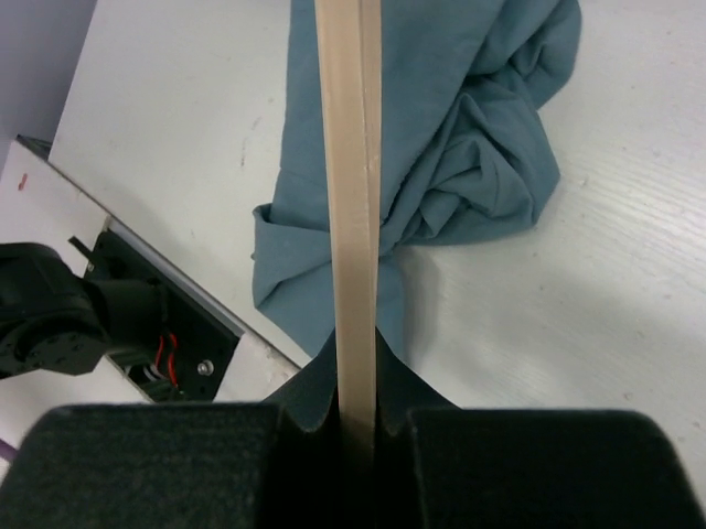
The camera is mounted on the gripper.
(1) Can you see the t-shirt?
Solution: Yes.
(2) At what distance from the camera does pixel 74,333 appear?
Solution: Approximately 29.0 cm.
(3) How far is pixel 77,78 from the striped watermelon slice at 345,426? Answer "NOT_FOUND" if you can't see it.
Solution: NOT_FOUND
